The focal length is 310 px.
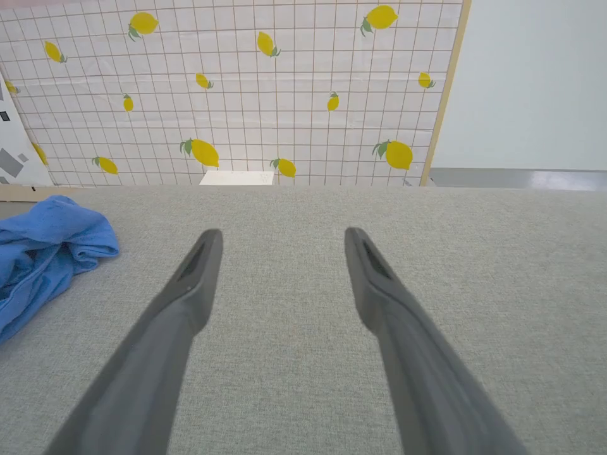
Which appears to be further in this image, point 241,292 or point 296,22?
point 296,22

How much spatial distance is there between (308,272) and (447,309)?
12.2 centimetres

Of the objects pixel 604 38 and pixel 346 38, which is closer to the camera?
pixel 346 38

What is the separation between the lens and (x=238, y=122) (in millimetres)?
884

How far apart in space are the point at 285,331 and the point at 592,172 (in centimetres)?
145.1

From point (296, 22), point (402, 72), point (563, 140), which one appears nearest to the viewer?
point (296, 22)

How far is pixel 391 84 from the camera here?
32.68 inches

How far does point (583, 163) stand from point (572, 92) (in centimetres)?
29.1

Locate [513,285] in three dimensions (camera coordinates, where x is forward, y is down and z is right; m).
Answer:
(0.297, 0.052, 0.189)

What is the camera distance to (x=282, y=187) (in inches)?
17.99

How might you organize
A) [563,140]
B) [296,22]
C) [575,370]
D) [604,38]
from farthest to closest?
[563,140]
[604,38]
[296,22]
[575,370]

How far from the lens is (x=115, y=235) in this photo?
12.38 inches

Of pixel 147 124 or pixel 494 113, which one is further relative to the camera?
pixel 494 113

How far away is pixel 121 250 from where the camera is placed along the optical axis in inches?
12.62

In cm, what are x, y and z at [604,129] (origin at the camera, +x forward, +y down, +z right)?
(109.1, -33.4, 102.5)

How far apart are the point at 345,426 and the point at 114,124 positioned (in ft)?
3.333

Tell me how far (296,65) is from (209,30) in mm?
239

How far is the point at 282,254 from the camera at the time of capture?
0.321 m

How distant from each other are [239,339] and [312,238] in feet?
0.463

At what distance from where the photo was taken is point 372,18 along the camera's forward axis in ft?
2.424

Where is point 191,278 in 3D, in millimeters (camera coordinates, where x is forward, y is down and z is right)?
(82, 14, -31)

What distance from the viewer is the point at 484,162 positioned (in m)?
1.158

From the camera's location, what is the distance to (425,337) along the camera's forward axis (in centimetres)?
7.1
